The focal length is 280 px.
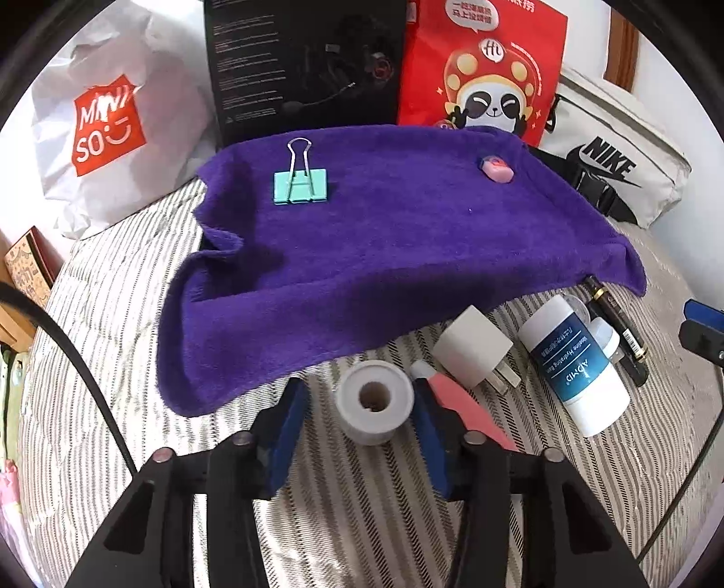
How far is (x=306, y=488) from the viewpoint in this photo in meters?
0.100

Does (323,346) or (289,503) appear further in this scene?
(323,346)

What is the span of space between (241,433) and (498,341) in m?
0.110

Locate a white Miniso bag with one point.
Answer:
(109, 131)

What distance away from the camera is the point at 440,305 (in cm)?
13.3

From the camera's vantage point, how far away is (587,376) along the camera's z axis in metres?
0.098

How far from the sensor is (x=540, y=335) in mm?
119

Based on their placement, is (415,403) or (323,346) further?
(323,346)

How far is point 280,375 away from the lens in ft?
0.422

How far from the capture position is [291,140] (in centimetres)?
22.2

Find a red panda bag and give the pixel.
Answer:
(484, 68)

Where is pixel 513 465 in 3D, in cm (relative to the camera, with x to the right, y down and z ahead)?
(4.7, 4.6, 6.5)

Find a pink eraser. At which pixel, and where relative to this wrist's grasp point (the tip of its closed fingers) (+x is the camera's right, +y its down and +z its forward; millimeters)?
(497, 168), offset (145, -185, 103)

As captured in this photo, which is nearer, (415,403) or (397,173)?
(415,403)

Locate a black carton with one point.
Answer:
[303,64]

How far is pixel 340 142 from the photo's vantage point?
23.5cm

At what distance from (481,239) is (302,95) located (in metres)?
0.237

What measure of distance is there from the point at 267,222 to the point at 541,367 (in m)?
0.201

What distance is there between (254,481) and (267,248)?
146 millimetres

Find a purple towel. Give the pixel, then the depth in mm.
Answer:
(362, 244), 177 mm

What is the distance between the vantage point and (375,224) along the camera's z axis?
189 millimetres

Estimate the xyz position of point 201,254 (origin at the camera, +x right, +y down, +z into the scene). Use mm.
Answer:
(-74, -28, 114)

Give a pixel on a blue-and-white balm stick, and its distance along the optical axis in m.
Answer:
[575,362], 0.104 m
